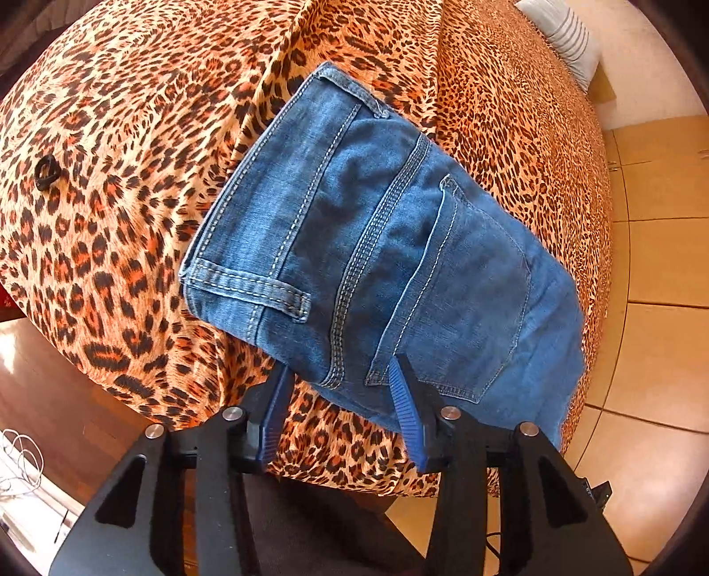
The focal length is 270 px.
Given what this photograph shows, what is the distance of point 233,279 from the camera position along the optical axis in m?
0.118

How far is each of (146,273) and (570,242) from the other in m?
0.526

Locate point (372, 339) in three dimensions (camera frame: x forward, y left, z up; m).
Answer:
(0.155, -0.017, -0.028)

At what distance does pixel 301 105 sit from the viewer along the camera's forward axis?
133 mm

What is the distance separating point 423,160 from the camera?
0.161 metres

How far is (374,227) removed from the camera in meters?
0.149

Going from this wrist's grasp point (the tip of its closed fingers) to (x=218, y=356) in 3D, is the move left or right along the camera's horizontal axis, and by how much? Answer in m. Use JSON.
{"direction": "left", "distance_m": 0.068}

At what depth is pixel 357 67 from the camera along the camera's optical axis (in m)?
0.167

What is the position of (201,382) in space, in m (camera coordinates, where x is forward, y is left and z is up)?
(0.139, 0.082, -0.054)

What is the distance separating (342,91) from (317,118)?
0.030 m

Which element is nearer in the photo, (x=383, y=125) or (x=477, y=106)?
(x=383, y=125)

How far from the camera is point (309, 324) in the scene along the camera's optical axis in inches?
5.22

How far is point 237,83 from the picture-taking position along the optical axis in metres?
0.132

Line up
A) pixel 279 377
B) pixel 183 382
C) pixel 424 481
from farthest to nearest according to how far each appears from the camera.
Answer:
pixel 424 481
pixel 183 382
pixel 279 377

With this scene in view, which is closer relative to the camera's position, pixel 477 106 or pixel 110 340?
pixel 110 340

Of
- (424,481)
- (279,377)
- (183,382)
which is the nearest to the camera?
(279,377)

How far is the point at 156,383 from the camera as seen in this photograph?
12.8 cm

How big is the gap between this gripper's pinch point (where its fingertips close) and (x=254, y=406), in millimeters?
58

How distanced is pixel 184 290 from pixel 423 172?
15.6 centimetres

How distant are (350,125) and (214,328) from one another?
0.143 meters

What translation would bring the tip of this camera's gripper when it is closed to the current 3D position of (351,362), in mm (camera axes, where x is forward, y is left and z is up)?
(17, -5, -5)

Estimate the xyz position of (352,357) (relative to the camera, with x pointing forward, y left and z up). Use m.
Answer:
(0.148, -0.006, -0.037)

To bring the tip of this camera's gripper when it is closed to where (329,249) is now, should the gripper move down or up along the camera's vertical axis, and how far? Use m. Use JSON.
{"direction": "up", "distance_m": 0.056}

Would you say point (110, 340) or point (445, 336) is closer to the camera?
point (110, 340)

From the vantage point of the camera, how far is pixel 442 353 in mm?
173

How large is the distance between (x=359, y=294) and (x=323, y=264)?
0.026 meters

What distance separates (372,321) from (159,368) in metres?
0.129
